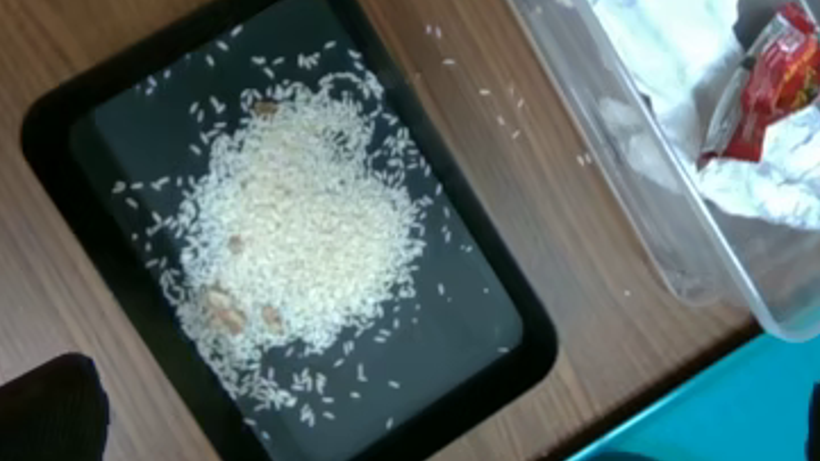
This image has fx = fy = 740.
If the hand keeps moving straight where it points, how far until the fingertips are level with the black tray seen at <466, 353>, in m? 0.268
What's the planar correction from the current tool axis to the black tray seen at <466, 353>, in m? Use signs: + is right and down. 0.002, 0.237
